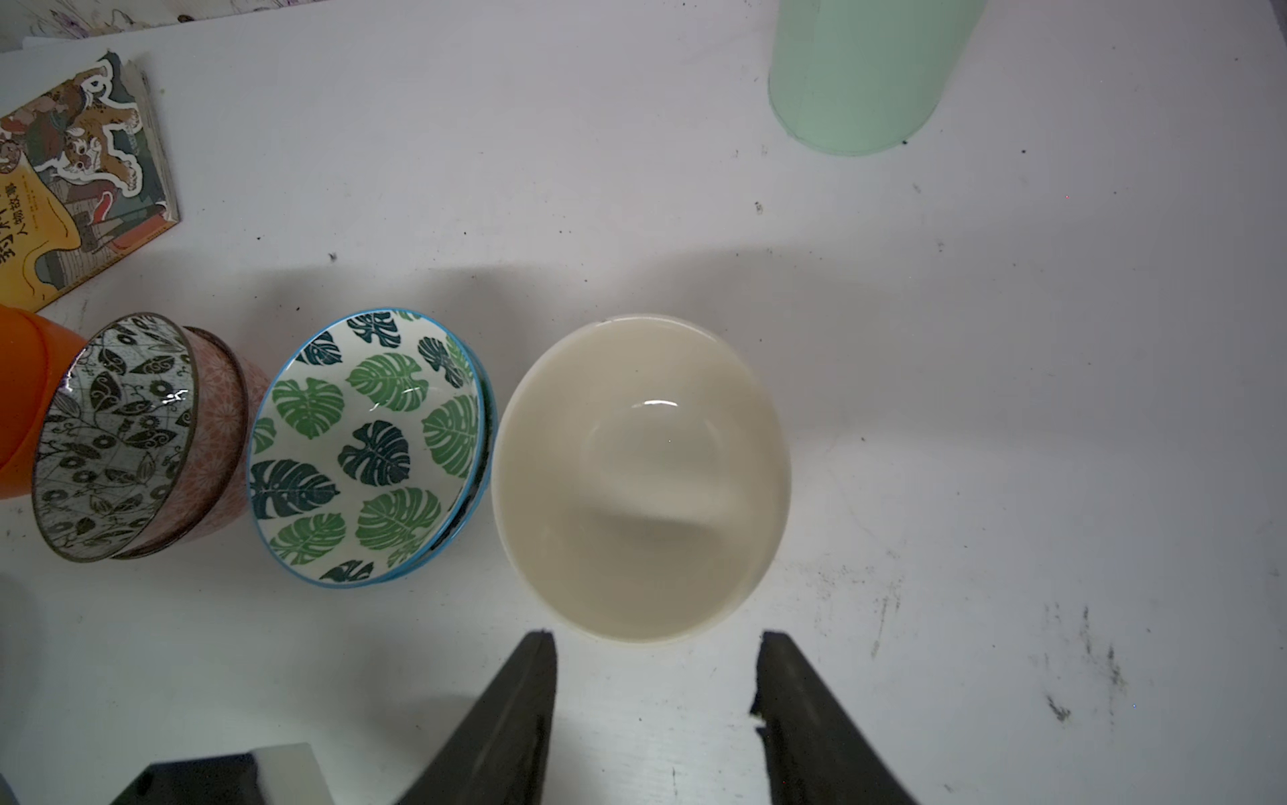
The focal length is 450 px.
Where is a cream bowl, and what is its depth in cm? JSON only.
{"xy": [641, 481], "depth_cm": 22.0}
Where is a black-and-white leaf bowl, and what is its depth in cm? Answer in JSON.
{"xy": [110, 439], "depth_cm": 25.9}
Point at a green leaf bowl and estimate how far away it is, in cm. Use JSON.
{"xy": [362, 446], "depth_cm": 25.6}
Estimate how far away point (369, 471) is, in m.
0.254
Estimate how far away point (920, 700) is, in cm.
21.4
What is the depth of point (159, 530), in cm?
21.3
